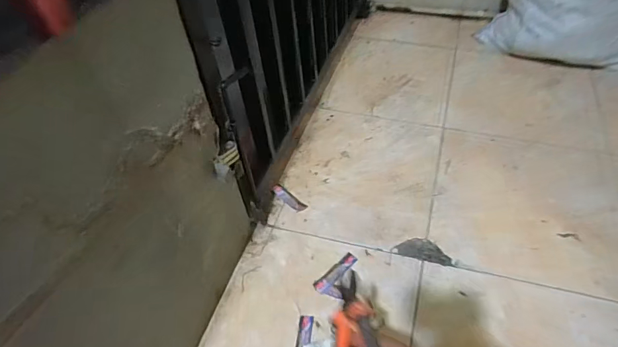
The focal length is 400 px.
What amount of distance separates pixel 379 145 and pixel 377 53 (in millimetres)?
448

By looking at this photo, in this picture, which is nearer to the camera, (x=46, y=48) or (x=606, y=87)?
(x=46, y=48)

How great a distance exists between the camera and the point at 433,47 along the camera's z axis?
1.300 m

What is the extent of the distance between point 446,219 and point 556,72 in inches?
27.17

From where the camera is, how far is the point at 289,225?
0.858 m

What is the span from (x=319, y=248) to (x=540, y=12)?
2.994 ft

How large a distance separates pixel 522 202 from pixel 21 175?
84.4cm

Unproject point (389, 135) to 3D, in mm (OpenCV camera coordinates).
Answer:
(212, -97, 1016)

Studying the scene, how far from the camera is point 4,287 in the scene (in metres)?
0.359

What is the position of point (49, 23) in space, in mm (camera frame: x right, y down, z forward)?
(-211, -124, 352)

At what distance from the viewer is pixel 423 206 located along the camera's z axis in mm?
854

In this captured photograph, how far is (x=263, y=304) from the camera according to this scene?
2.442 ft

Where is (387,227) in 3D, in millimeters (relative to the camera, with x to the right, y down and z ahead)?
(169, 115, 835)

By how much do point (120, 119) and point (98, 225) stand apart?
0.362 ft

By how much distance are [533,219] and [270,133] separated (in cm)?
58.4

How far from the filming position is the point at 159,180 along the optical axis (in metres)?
0.511

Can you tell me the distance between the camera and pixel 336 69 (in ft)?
4.023

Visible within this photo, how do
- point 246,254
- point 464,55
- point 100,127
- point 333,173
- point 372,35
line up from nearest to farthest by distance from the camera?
point 100,127, point 246,254, point 333,173, point 464,55, point 372,35

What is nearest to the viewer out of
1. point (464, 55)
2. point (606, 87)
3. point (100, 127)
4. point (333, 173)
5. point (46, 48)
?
point (46, 48)

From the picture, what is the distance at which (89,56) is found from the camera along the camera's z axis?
39.0 cm

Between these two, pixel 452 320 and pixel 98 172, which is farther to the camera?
pixel 452 320

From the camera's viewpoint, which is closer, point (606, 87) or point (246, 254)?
point (246, 254)

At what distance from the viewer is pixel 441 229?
810 millimetres
